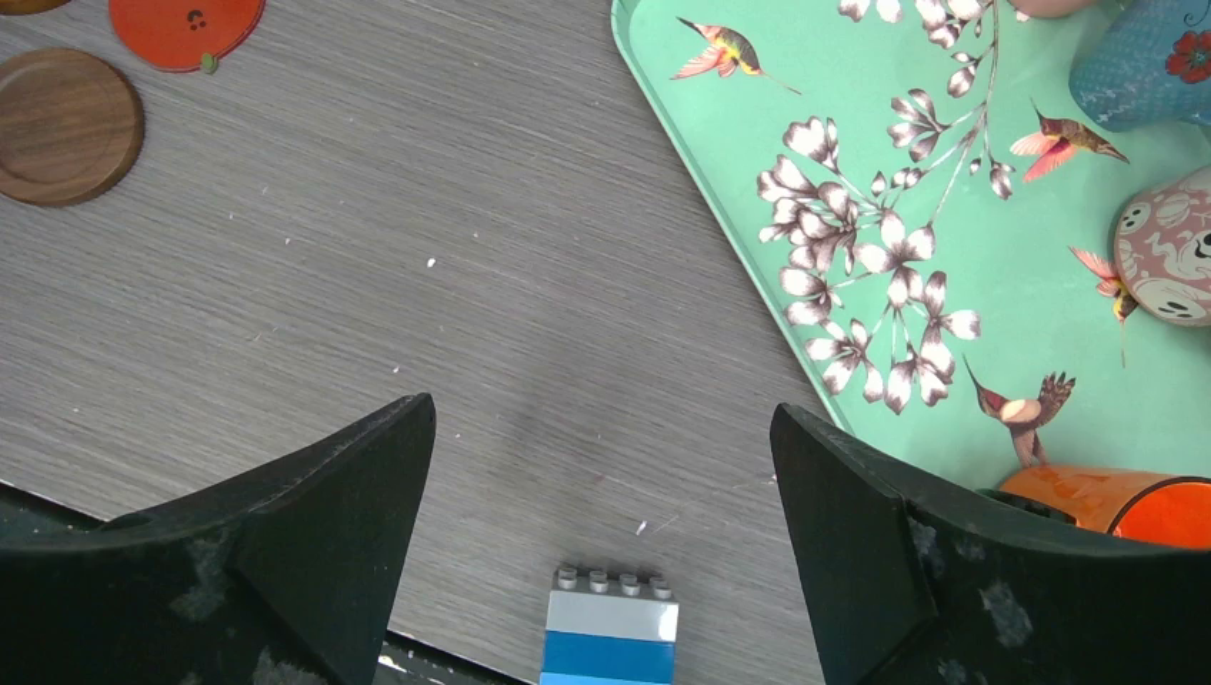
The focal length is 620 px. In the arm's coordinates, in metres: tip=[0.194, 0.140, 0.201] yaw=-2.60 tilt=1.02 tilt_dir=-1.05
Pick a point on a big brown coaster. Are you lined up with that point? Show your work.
Big brown coaster: at (69, 99)
Spot straight below the gripper: (593, 424)
Gap right in the image ≈ -0.291 m
Gap up in the image ≈ 0.176 m
Image right, in the arm's axes = (cos(yaw), sin(yaw)) = (cos(-2.60), sin(-2.60)) = (-0.857, -0.516)
Image up, in the arm's axes = (-sin(yaw), cos(yaw)) = (0.516, -0.857)
Move = gap right × image right + gap up × image up = -0.291 × (-0.857, -0.516) + 0.176 × (0.516, -0.857) = (0.340, -0.001) m
New position = tip + move = (0.194, 0.140) + (0.340, -0.001) = (0.534, 0.139) m
Distance to move = √(0.340² + (-0.001)²) = 0.340 m
Lined up (within 0.02 m)? 0.340 ≥ 0.02, so no
